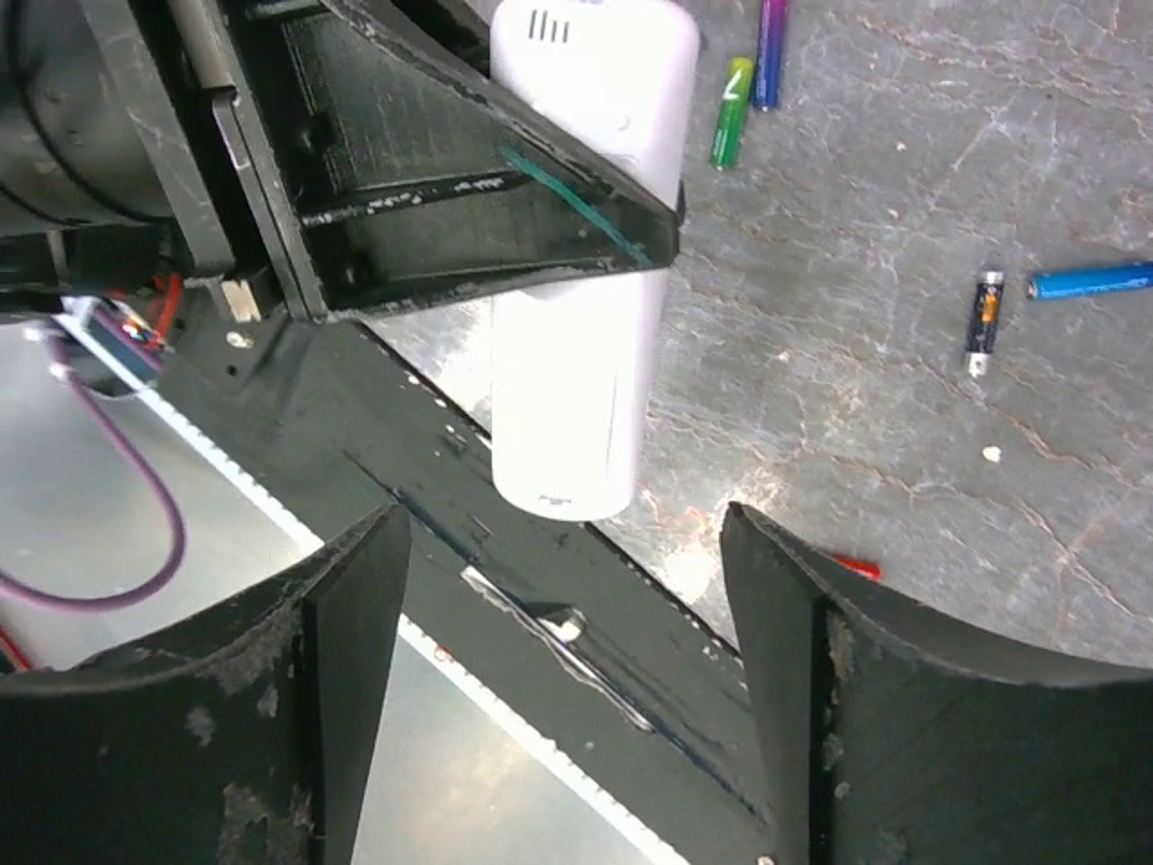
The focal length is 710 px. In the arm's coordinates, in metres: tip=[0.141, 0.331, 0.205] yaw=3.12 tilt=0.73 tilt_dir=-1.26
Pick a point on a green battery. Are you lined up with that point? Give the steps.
Green battery: at (734, 103)
Spot straight below the gripper: (616, 461)
Gap right in the image ~ 0.022 m
Gap up in the image ~ 0.124 m
Image right, in the arm's axes = (cos(yaw), sin(yaw)) = (cos(3.12), sin(3.12)) = (-1.000, 0.022)
Image up, in the arm's axes = (-sin(yaw), cos(yaw)) = (-0.022, -1.000)
Move = gap right * image right + gap up * image up = 0.022 * (-1.000, 0.022) + 0.124 * (-0.022, -1.000) = (-0.025, -0.124) m
Goal = tip + move = (0.141, 0.331) + (-0.025, -0.124) = (0.116, 0.207) m
Distance to move = sqrt((-0.025)**2 + (-0.124)**2) = 0.126 m
Lined up (within 0.02 m)? 0.126 >= 0.02, so no
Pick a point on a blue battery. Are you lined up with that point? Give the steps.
Blue battery: at (1126, 278)
Spot straight below the gripper: (616, 461)
Gap right in the image ~ 0.173 m
Gap up in the image ~ 0.052 m
Image right, in the arm's axes = (cos(yaw), sin(yaw)) = (cos(3.12), sin(3.12)) = (-1.000, 0.022)
Image up, in the arm's axes = (-sin(yaw), cos(yaw)) = (-0.022, -1.000)
Move = gap right * image right + gap up * image up = 0.173 * (-1.000, 0.022) + 0.052 * (-0.022, -1.000) = (-0.174, -0.048) m
Goal = tip + move = (0.141, 0.331) + (-0.174, -0.048) = (-0.033, 0.283) m
Distance to move = sqrt((-0.174)**2 + (-0.048)**2) = 0.180 m
Lined up (within 0.02 m)? 0.180 >= 0.02, so no
